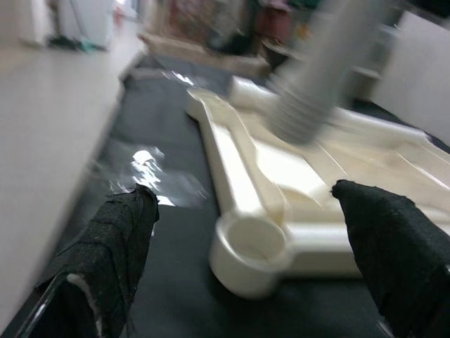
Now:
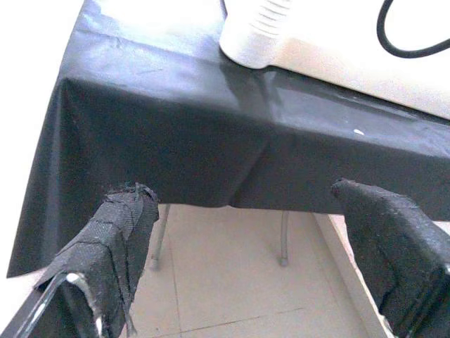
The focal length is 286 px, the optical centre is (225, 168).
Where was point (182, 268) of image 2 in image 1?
out of view
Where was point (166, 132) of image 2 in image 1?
out of view
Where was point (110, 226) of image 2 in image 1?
on the gripper
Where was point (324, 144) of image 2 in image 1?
out of view
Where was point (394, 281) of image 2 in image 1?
on the gripper
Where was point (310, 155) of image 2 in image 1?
out of view
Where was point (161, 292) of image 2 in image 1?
out of view
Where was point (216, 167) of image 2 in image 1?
out of view
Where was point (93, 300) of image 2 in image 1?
on the gripper
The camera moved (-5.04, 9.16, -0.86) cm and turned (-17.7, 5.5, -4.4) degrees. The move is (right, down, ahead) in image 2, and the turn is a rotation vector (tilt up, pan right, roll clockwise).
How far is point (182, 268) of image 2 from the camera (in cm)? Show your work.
Same point in image 1: out of view, so can't triangulate
Depth by eye ~ 86.5 cm
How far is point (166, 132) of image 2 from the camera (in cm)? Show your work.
Same point in image 1: out of view, so can't triangulate
Depth by eye ~ 22.5 cm
